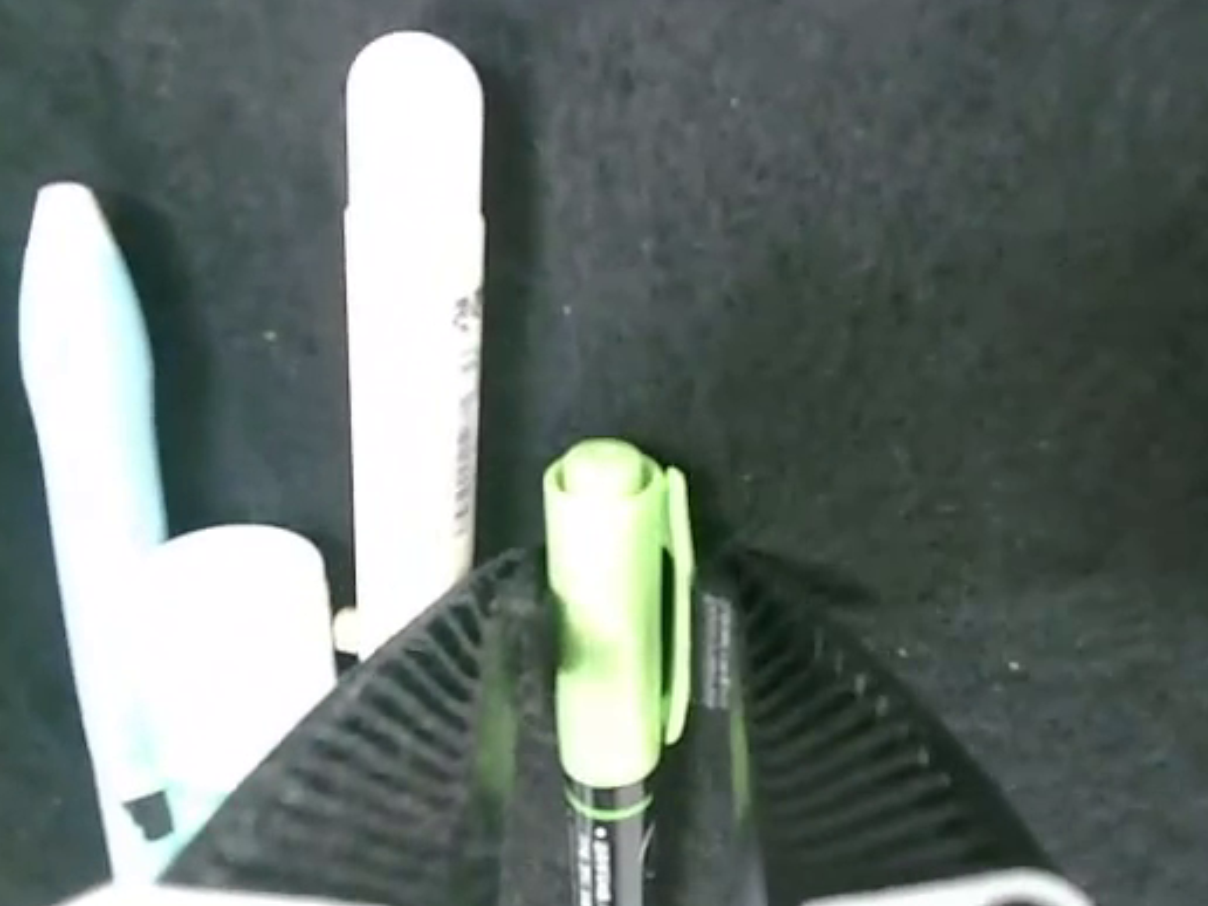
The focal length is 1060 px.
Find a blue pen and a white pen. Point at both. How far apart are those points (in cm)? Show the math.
Blue pen: pixel (85, 431), depth ≈ 11.1 cm
White pen: pixel (415, 291), depth ≈ 10.2 cm
Offset across the image ≈ 3.9 cm
Depth offset = 11.1 - 10.2 = 0.9 cm
Distance = √(offset across the image² + depth offset²) = √(3.9² + 0.9²) = 4.0 cm
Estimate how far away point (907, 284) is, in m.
0.107
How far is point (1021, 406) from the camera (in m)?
0.112
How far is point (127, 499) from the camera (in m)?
0.116
